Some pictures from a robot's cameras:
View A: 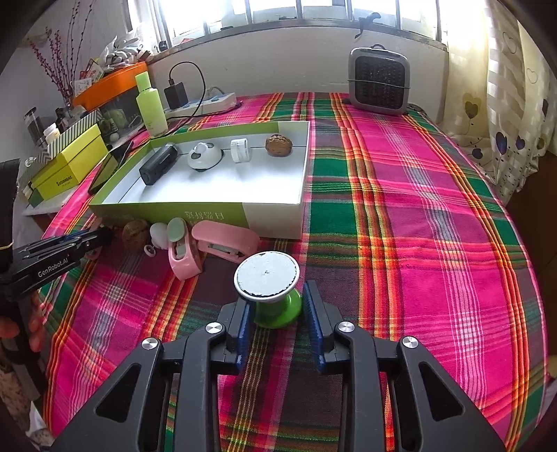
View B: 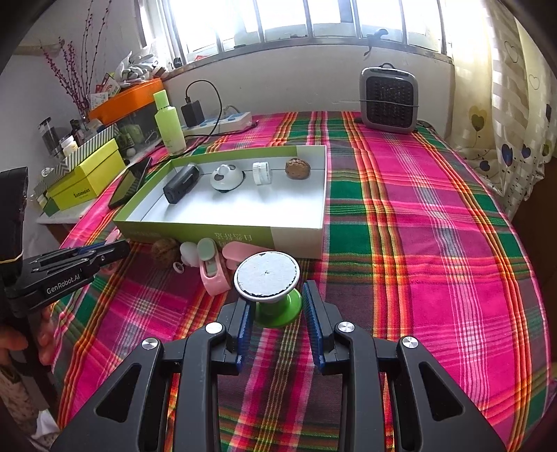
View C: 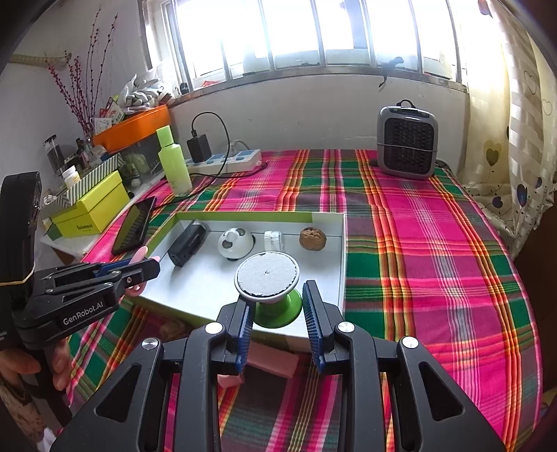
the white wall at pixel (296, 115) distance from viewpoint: 53.5 cm
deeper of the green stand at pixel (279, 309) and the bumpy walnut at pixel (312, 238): The bumpy walnut
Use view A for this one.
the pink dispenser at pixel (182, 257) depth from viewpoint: 13.9 cm
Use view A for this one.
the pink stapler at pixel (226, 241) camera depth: 13.9 cm
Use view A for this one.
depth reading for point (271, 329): 11.9 cm
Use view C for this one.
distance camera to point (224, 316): 8.7 cm
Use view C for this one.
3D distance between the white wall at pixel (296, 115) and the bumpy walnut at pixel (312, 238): 45.7 cm
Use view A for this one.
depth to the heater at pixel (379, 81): 28.0 cm
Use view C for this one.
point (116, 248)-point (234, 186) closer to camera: Point (116, 248)
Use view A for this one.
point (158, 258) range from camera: 16.3 cm
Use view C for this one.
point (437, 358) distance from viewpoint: 11.9 cm
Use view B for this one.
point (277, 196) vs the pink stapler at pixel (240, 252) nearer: The pink stapler at pixel (240, 252)
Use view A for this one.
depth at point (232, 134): 24.8 cm
